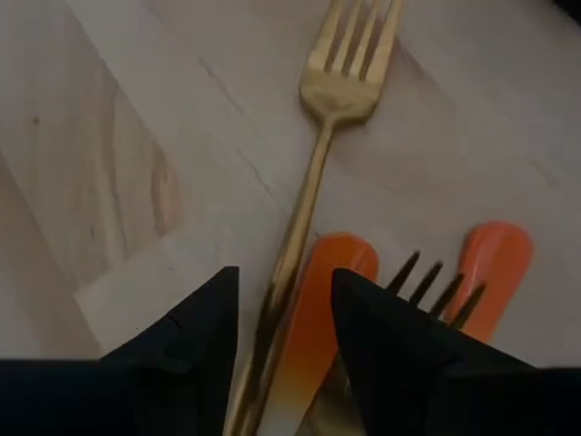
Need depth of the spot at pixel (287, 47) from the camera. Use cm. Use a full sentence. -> Relative to the camera, the spot at pixel (287, 47) sits at a depth of 14.2 cm.
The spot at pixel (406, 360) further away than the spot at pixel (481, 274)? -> No
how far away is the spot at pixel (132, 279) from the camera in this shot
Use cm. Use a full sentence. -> The distance between the camera and the spot at pixel (132, 279) comes out to 11.7 cm.
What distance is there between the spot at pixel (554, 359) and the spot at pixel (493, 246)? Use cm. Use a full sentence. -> The Euclidean distance from the spot at pixel (554, 359) to the spot at pixel (493, 246) measures 3.6 cm.
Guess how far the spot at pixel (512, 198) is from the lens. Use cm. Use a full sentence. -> The distance between the camera and the spot at pixel (512, 198) comes out to 13.2 cm.
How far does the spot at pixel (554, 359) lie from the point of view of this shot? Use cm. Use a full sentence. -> In camera coordinates, the spot at pixel (554, 359) has a depth of 11.9 cm.
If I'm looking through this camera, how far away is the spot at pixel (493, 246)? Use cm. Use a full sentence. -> The spot at pixel (493, 246) appears at a camera distance of 12.5 cm.
